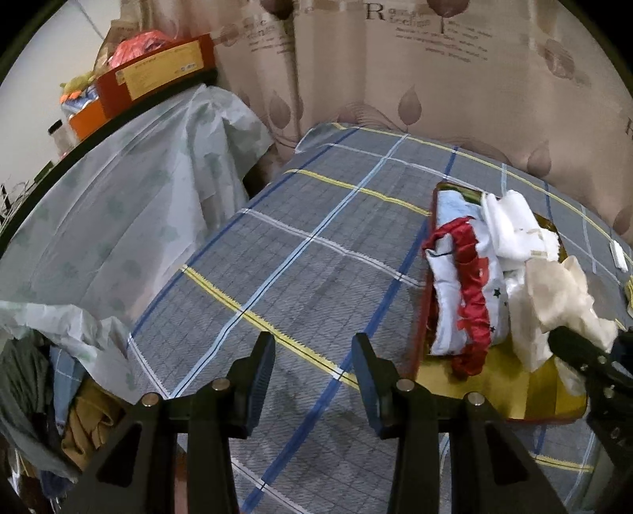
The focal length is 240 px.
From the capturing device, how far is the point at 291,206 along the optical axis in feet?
0.990

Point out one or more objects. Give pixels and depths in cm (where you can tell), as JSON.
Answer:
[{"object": "plastic-covered shelf", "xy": [118, 189], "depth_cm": 43.4}, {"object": "cream cloth", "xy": [554, 300]}, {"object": "tray", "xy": [514, 391]}]

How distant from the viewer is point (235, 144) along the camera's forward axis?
2.200 feet

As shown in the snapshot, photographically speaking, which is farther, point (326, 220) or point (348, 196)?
point (348, 196)

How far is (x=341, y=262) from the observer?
0.788 ft

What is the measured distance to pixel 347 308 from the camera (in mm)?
209

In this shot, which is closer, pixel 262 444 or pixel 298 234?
pixel 262 444

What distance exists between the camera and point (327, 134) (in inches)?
17.87

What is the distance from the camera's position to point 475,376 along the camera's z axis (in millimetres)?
154

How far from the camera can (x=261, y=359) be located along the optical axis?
95 millimetres

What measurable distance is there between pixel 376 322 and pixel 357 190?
0.627ft

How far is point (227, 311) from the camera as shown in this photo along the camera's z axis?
8.59 inches

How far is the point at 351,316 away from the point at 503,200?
20.1 centimetres

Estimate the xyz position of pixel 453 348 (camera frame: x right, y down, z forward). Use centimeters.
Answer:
(10.6, 5.7, 15.3)

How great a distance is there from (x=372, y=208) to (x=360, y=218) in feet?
0.083

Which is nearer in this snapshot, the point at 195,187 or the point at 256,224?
the point at 256,224

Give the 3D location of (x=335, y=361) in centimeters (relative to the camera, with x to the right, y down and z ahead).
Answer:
(1.8, 7.0, 18.1)

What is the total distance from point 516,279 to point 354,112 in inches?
18.93
